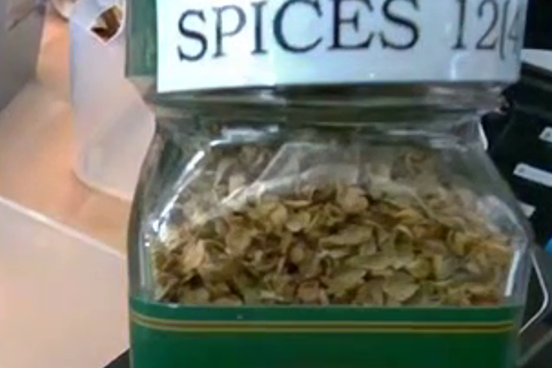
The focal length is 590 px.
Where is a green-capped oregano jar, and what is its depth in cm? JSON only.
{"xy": [327, 245], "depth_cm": 6.2}
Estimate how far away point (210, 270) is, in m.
0.063
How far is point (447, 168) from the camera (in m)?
0.063
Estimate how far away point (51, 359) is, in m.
0.216
